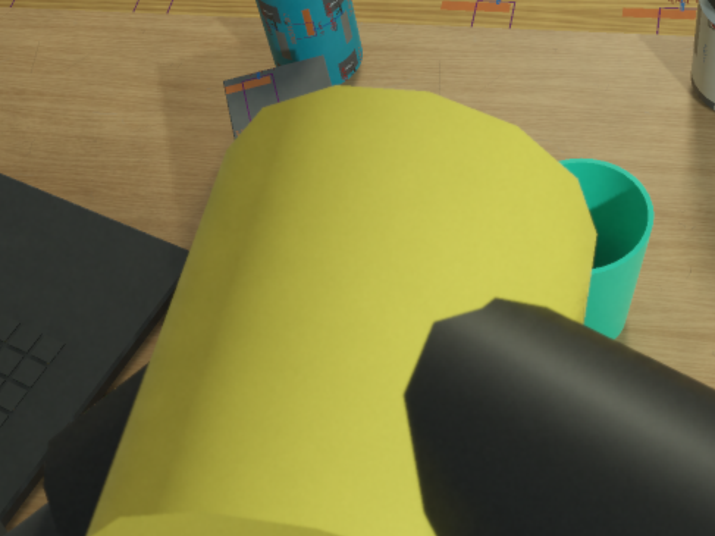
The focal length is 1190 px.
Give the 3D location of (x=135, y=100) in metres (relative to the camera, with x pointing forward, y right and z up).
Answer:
(0.902, -0.165, 0.125)

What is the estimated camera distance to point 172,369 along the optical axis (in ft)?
0.870

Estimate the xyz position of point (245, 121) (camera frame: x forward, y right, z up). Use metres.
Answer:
(0.768, -0.071, 0.093)

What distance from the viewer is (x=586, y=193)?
0.691 m

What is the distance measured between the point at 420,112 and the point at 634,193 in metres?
0.404

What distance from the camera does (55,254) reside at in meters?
0.812

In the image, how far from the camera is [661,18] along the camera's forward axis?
172.8cm

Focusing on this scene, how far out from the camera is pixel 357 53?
2.851 ft

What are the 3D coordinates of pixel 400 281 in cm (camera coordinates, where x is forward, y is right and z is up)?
(26.0, 0.9, -0.3)

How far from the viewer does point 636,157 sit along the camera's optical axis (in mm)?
796

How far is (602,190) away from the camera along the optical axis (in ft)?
2.245

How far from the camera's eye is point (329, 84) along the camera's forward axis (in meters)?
0.775

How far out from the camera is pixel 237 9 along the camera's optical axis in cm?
188.1
